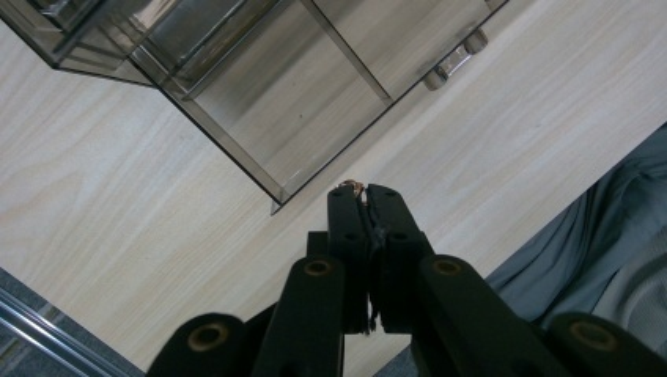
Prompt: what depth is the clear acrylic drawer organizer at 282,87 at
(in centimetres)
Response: roughly 20.0 cm

